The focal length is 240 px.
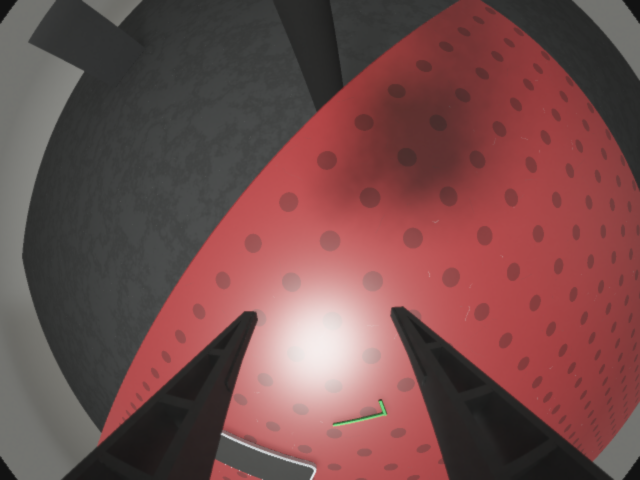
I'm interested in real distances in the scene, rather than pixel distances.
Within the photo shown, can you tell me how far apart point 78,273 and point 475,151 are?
111.88 inches

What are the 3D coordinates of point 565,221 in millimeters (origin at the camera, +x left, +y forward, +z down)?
(-228, 139, -17)

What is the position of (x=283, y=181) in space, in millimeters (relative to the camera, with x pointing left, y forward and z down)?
(28, 180, -45)

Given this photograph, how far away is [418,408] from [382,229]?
0.162 meters

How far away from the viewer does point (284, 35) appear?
44.18 inches

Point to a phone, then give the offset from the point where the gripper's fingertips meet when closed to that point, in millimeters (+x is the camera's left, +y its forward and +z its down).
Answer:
(262, 460), offset (65, 95, 215)

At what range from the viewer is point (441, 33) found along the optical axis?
0.154 meters

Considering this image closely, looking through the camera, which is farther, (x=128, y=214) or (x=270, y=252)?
(x=128, y=214)

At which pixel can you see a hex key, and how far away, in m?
(365,417), 0.168 m

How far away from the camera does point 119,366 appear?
4.574ft

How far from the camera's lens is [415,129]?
16.3 centimetres

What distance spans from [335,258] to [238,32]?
1.879 metres

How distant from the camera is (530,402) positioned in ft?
0.464

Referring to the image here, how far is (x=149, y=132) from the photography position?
4.214 ft

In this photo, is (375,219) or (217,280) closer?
(375,219)

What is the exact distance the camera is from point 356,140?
170mm

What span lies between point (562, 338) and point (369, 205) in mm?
245

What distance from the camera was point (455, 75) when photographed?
0.508 ft
